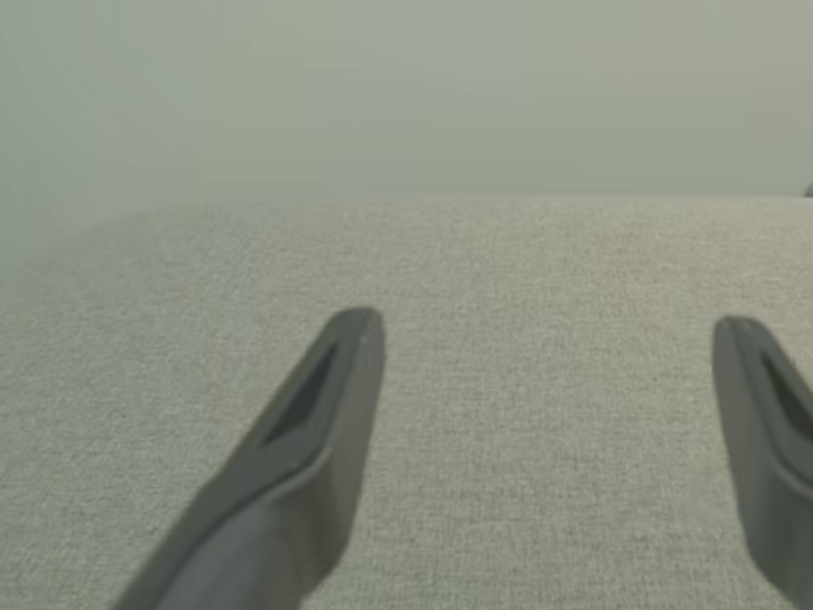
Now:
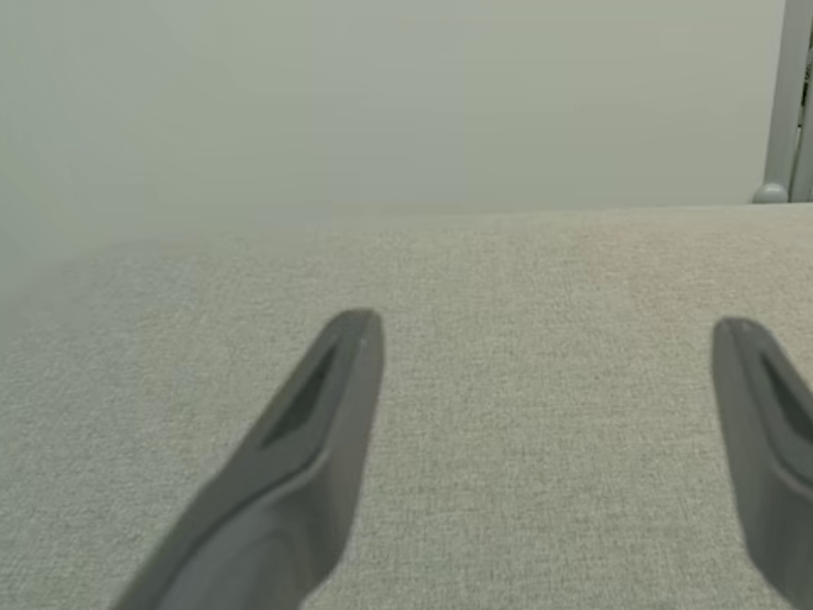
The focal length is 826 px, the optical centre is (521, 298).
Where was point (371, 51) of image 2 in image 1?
[416, 22]
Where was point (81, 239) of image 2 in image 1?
[114, 204]
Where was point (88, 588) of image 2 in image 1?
[101, 584]
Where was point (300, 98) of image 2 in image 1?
[341, 69]
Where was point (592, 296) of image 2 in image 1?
[649, 289]
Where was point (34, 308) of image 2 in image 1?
[60, 274]
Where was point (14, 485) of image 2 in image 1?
[28, 465]
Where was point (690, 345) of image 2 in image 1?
hidden
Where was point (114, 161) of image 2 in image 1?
[149, 126]
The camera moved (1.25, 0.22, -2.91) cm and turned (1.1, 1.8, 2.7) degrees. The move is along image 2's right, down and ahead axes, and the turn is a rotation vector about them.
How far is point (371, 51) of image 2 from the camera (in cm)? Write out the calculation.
In image 1: (416, 22)
Lens distortion: small
Corrected for the turn = (416, 22) rotated by (-1.1, -1.8, -2.7) degrees = (378, 44)
Shift in x = 378 - 371 = 7 px, too small to triangulate
Depth ≈ 84.8 cm
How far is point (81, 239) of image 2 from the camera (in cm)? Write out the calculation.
In image 1: (114, 204)
Lens distortion: small
Corrected for the turn = (114, 204) rotated by (-1.1, -1.8, -2.7) degrees = (78, 239)
Shift in x = 78 - 81 = -3 px, too small to triangulate
Depth ≈ 93.2 cm
